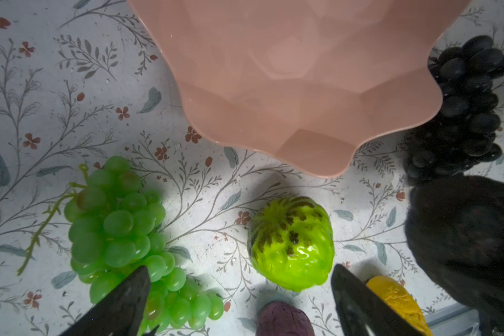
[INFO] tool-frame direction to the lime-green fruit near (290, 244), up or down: down
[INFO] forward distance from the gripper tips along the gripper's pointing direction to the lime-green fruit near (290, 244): 3.7 cm
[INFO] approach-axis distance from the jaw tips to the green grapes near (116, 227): 3.4 cm
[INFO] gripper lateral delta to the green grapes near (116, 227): left by 8.3 cm
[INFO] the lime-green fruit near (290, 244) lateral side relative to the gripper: right
